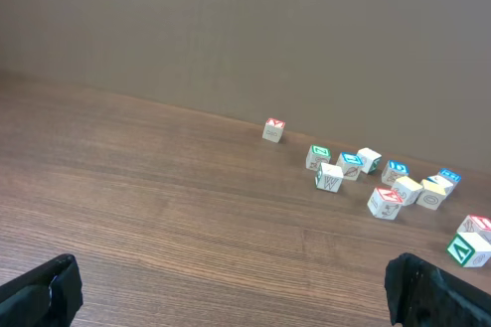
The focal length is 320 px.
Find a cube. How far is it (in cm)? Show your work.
Pixel: (471, 250)
Opposite edges: (458, 262), (481, 236)
Span in pixels = sqrt((481 - 458)^2 + (262 - 236)^2) = 35 px
True span ≈ 4.2 cm
Distance from the camera = focal length * true span / span in pixels = 320 * 4.2 / 35 = 38.4 cm
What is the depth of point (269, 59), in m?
0.571
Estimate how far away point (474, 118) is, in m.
0.593
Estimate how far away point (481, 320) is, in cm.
6.2
